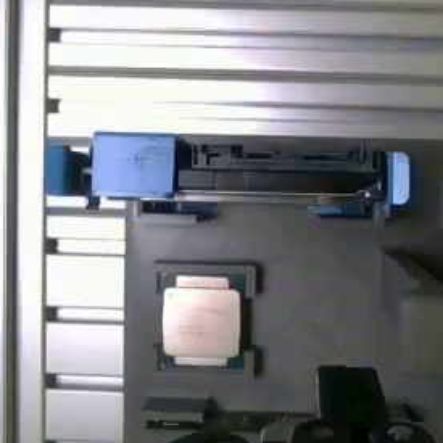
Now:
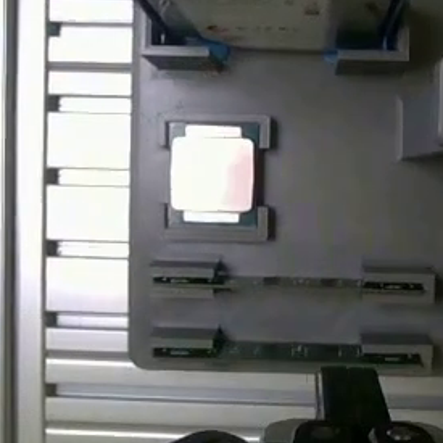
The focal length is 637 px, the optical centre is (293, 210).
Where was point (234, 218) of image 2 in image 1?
[222, 362]
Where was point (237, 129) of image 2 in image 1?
[225, 280]
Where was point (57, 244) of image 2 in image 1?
[56, 375]
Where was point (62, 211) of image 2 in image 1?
[60, 347]
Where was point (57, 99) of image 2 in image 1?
[54, 241]
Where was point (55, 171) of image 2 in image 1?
[54, 308]
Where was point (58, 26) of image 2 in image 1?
hidden
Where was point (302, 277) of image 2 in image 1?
[286, 413]
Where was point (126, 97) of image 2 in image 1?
[120, 240]
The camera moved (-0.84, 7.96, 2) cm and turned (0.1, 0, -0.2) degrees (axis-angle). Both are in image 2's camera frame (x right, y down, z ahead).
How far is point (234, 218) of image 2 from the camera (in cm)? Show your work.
In image 1: (222, 362)
Lens distortion: small
Corrected for the turn = (222, 362) rotated by (-0.1, 0, 0.2) degrees = (221, 363)
Parallax in y = 363 - 218 = 145 px
Pixels from centre = 363 - 210 = 153 px
Depth = (focal length * move down - pixels from centre * move ahead) / parallax = (637 * 7.96 - 153 * 2) / 145 = (5070.52 - 306) / 145 = 4764.52 / 145 = 32.9 cm
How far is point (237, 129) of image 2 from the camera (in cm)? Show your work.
In image 1: (225, 280)
Lens distortion: small
Corrected for the turn = (225, 280) rotated by (-0.1, 0, 0.2) degrees = (225, 281)
Parallax in y = 281 - 129 = 152 px
Pixels from centre = 281 - 210 = 71 px
Depth = (focal length * move down - pixels from centre * move ahead) / parallax = (637 * 7.96 - 71 * 2) / 152 = (5070.52 - 142) / 152 = 4928.52 / 152 = 32.4 cm
